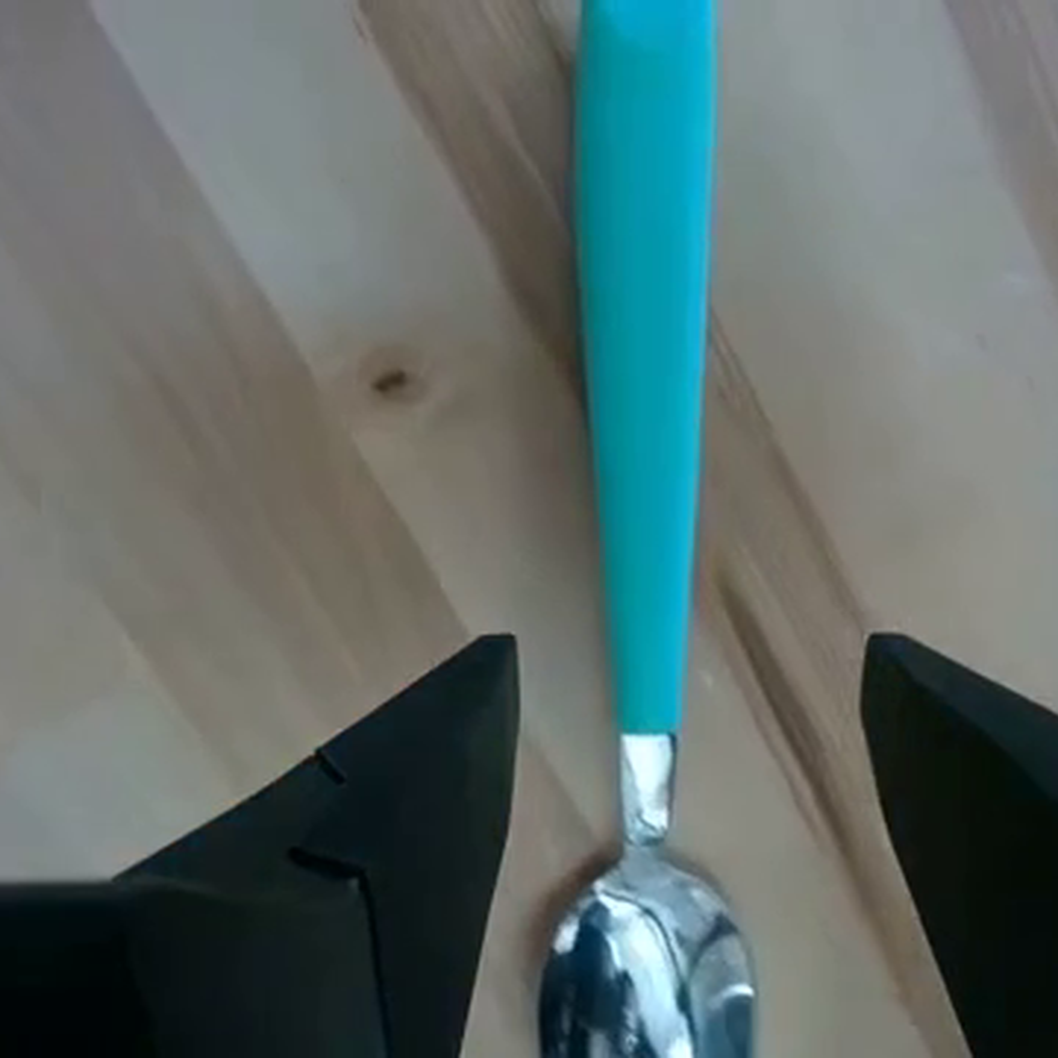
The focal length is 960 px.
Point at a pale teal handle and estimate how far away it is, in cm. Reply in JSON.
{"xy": [645, 54], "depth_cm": 12.8}
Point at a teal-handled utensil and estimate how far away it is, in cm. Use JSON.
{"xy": [645, 994], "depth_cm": 16.3}
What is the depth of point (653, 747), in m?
0.156
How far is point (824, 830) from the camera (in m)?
0.171
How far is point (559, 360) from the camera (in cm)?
14.7
